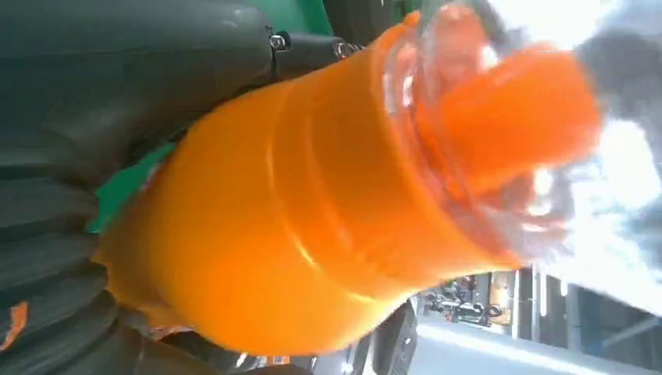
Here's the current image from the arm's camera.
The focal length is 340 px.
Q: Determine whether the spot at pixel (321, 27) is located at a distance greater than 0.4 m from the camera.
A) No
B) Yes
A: B) Yes
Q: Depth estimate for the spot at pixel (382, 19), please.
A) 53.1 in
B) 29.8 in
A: B) 29.8 in
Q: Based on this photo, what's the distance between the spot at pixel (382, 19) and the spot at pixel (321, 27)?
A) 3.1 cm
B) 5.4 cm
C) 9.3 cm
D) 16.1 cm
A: D) 16.1 cm
